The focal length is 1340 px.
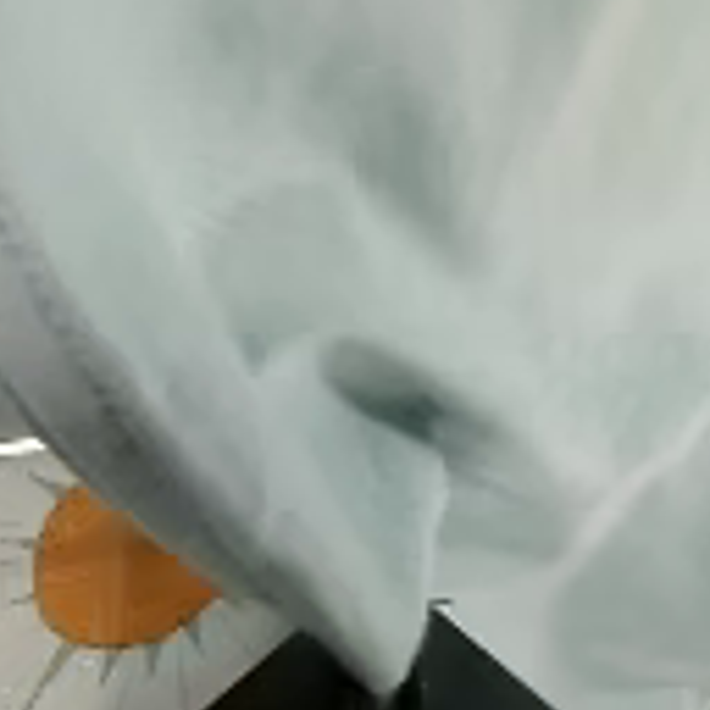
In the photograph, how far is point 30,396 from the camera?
0.149 metres

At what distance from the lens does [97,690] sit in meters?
0.185

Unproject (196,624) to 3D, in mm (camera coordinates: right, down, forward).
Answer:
(-23, 39, 191)

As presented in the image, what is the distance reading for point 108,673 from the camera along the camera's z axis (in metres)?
0.184

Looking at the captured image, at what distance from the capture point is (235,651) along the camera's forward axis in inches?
7.83

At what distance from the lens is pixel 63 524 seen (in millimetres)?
164

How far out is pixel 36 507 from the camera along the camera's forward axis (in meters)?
0.160

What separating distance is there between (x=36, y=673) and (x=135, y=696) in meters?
0.020

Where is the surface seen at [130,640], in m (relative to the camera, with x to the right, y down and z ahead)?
(-0.031, 0.040, 0.184)

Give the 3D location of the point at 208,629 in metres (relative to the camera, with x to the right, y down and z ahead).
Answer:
(-0.021, 0.040, 0.192)

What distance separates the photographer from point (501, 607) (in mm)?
243

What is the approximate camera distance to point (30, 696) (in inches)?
6.97

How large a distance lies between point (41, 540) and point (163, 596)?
2.5cm

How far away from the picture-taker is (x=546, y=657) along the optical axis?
0.265 meters
